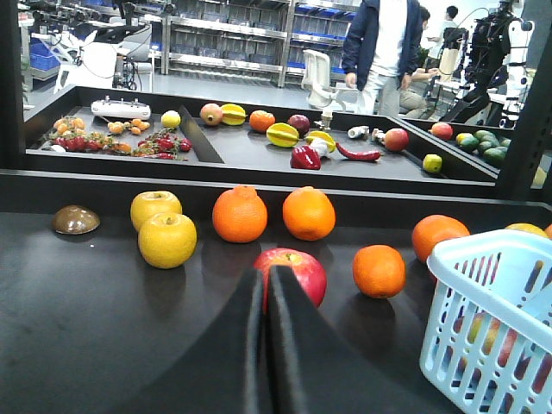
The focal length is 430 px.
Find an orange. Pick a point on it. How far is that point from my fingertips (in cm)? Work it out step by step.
Where the fingertips would meet: pixel (268, 293), depth ≈ 12.0 cm
Orange: pixel (240, 213), depth ≈ 69.6 cm
Ahead = object depth - fingertip depth = 69.6 - 12.0 = 57.6 cm
Right of the fingertips ≈ -4.6 cm
Down from the fingertips ≈ 1.3 cm
Distance = √(ahead² + right² + down²) = √(57.6² + (-4.6)² + 1.3²) = 57.8 cm
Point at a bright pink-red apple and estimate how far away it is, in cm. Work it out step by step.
Pixel: (395, 141)
Opposite edges: (384, 140), (408, 140)
Size in pixels = 408 - 384 = 24 px
Real size ≈ 7.7 cm
Distance = focal length · real size / size in pixels = 430 · 7.7 / 24 = 138.0 cm
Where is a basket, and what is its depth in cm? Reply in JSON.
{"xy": [486, 355], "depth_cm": 40.9}
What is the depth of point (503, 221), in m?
0.922
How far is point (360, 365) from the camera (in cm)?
7.4
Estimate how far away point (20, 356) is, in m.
0.434
